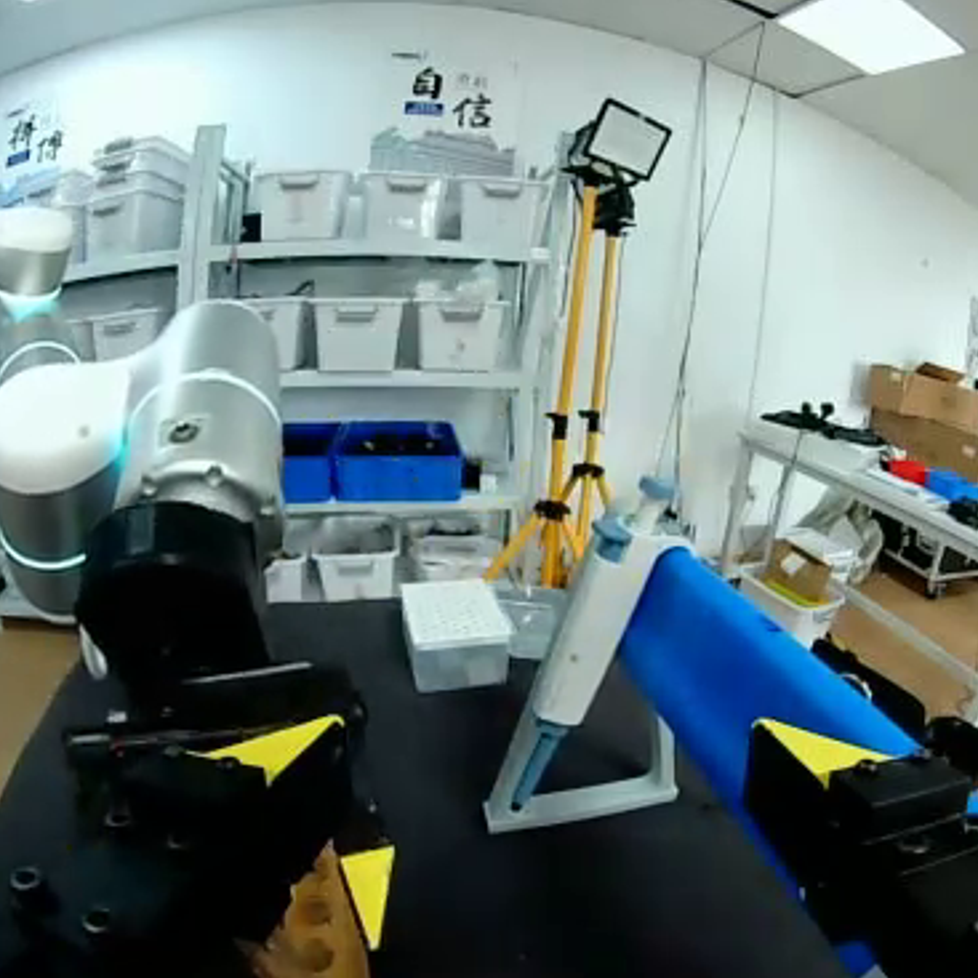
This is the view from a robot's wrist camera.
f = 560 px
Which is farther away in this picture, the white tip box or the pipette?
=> white tip box
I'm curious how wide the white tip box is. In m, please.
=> 0.111
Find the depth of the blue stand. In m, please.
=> 0.437
